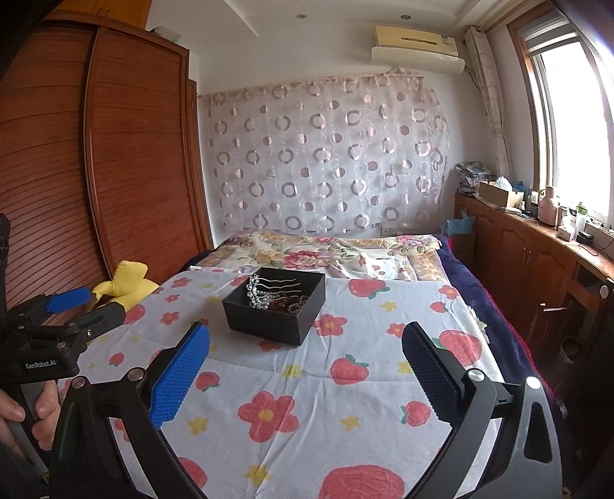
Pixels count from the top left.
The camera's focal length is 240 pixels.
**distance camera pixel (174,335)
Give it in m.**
~0.347 metres

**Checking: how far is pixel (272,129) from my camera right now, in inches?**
~75.4 inches

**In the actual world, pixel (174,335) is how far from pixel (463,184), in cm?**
~233.6 centimetres

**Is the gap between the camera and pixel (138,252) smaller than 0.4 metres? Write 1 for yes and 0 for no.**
0

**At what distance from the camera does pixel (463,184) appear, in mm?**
~1752 millimetres

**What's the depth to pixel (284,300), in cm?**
~41.1 centimetres

